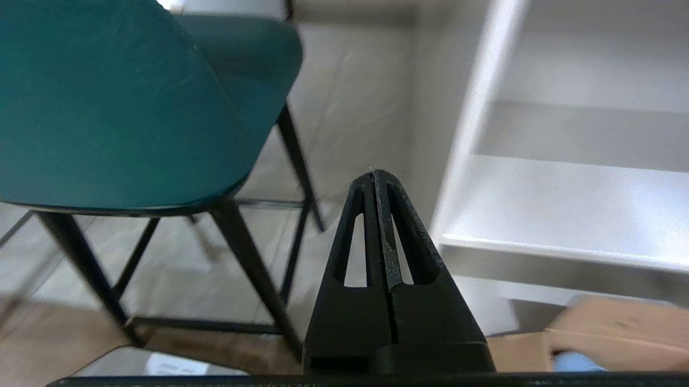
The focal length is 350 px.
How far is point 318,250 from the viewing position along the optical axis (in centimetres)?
96.9

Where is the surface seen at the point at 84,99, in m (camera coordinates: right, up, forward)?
(-0.190, 0.069, 0.249)

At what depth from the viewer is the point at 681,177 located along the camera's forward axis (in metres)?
0.495

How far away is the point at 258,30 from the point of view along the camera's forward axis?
1.730ft

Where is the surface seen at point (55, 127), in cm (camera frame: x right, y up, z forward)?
(-22.6, 5.2, 26.5)

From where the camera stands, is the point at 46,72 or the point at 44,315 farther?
the point at 44,315

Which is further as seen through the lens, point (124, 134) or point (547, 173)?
point (547, 173)

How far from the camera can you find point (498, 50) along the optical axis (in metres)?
0.255

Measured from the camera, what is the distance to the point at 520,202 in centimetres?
47.3

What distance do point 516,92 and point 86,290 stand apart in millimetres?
1134

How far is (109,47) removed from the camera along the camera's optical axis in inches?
8.98

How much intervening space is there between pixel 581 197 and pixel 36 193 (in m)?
0.667

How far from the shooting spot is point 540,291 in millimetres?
739

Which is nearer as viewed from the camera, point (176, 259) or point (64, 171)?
point (64, 171)

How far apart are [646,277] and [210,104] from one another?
3.134 feet

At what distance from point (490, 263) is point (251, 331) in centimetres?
55.1

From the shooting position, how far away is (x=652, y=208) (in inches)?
18.08

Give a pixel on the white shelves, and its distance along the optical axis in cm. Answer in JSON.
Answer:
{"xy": [565, 198], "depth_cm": 47.6}
